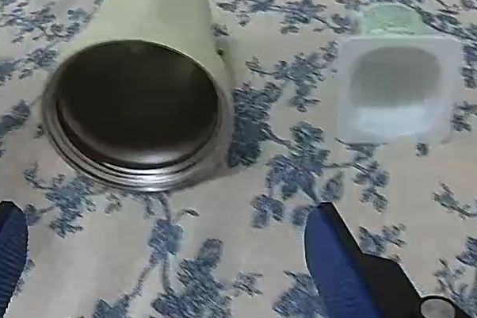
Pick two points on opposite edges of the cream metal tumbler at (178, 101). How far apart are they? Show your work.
True size ~ 8.7 cm
Edge pixels: (81, 32), (231, 139)
Apparent size = sqrt((231 - 81)**2 + (139 - 32)**2) = 184 px
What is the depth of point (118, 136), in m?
0.26
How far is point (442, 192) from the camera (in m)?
0.21
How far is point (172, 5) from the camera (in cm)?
24.6
